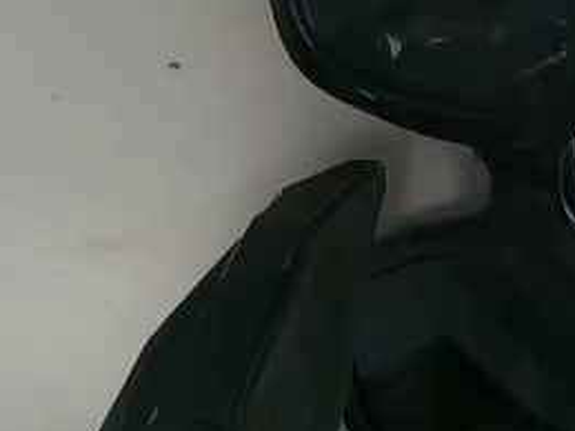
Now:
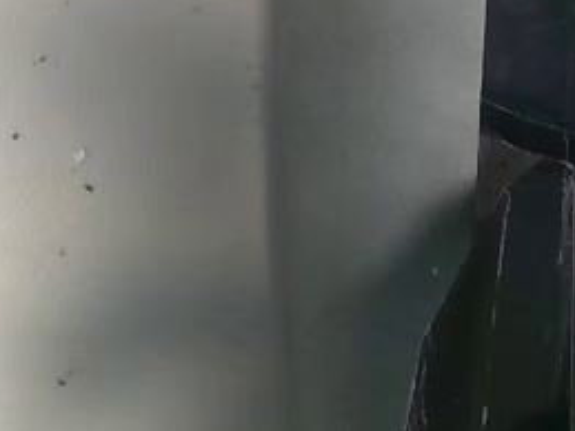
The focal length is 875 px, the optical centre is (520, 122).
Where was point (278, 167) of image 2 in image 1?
out of view
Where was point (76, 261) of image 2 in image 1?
out of view
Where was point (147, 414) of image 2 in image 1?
out of view
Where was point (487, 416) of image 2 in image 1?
on the gripper
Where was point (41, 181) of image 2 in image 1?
out of view
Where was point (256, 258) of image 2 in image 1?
out of view
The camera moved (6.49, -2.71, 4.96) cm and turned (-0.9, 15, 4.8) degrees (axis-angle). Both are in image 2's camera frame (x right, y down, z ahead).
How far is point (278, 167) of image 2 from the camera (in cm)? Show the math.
Match in image 1: out of view, so can't triangulate
Depth ≈ 12.9 cm
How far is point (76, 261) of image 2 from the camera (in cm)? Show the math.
Match in image 1: out of view, so can't triangulate
Depth ≈ 11.9 cm
